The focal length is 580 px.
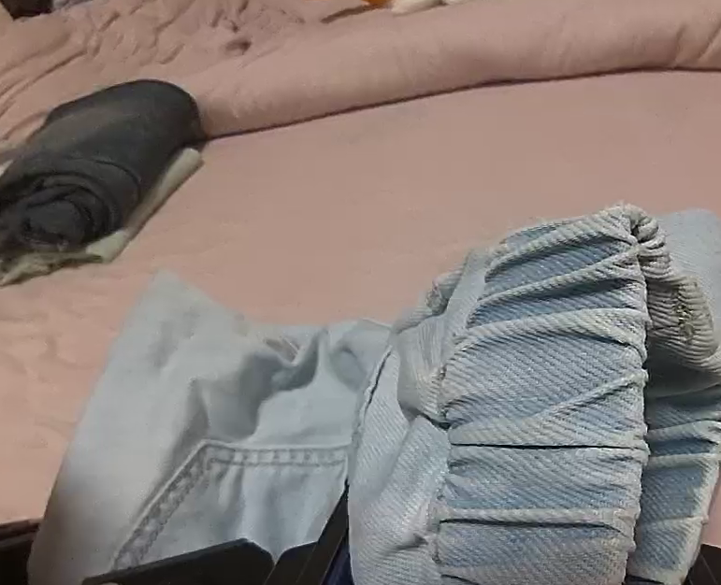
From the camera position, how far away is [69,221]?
0.438m

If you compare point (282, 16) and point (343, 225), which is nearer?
point (343, 225)

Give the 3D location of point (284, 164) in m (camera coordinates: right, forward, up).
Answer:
(-0.066, 0.471, 0.105)

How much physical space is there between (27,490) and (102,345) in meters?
0.108

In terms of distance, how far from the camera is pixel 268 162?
0.489 meters

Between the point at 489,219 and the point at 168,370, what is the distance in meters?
0.192

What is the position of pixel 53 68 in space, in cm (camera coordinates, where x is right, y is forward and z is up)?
(-48.4, 74.2, 33.7)

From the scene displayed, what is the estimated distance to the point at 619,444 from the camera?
0.070m

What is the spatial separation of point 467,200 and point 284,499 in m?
0.223

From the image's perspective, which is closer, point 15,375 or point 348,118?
point 15,375

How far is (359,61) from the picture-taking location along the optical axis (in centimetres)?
49.6

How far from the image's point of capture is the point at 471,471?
77 mm

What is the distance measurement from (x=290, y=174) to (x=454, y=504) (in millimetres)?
398

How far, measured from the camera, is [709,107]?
0.336 m

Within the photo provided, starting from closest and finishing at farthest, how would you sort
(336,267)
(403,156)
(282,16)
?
1. (336,267)
2. (403,156)
3. (282,16)

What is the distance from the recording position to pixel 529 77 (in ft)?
1.475

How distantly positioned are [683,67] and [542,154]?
0.179 metres

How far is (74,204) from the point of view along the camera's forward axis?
43.9 centimetres

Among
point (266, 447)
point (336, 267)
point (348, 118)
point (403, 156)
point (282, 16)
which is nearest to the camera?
point (266, 447)

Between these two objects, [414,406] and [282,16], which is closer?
[414,406]

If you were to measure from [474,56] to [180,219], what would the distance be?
0.275 metres

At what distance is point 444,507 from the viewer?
77mm

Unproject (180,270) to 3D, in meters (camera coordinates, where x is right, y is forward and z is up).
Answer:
(-0.126, 0.387, 0.017)
